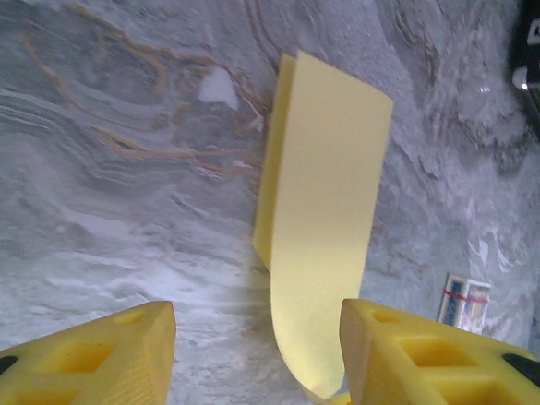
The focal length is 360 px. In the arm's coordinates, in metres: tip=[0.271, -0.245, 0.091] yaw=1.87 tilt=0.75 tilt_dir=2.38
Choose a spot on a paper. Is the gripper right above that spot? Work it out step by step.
Paper: at (325, 202)
Going straight down, the gripper lands at: (140, 252)
Gap right in the image: about 0.113 m
Gap up in the image: about 0.011 m
Image right, in the arm's axes = (cos(yaw), sin(yaw)) = (cos(1.87), sin(1.87)) = (-0.295, 0.956)
Image up, in the arm's axes = (-sin(yaw), cos(yaw)) = (-0.956, -0.295)
Move = gap right * image right + gap up * image up = 0.113 * (-0.295, 0.956) + 0.011 * (-0.956, -0.295) = (-0.044, 0.105) m
Goal = tip + move = (0.271, -0.245) + (-0.044, 0.105) = (0.227, -0.140) m
Length of the move = sqrt((-0.044)^2 + 0.105^2) = 0.114 m
Lined up (within 0.02 m)? 0.114 >= 0.02, so no
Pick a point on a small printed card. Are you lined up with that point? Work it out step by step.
Small printed card: at (463, 299)
Going straight down, the gripper lands at: (140, 252)
Gap right in the image: about 0.288 m
Gap up in the image: about -0.094 m
Image right, in the arm's axes = (cos(yaw), sin(yaw)) = (cos(1.87), sin(1.87)) = (-0.295, 0.956)
Image up, in the arm's axes = (-sin(yaw), cos(yaw)) = (-0.956, -0.295)
Move = gap right * image right + gap up * image up = 0.288 * (-0.295, 0.956) + (-0.094) * (-0.956, -0.295) = (0.005, 0.303) m
Goal = tip + move = (0.271, -0.245) + (0.005, 0.303) = (0.276, 0.058) m
Length of the move = sqrt(0.005^2 + 0.303^2) = 0.303 m
Lined up (within 0.02 m)? 0.303 >= 0.02, so no
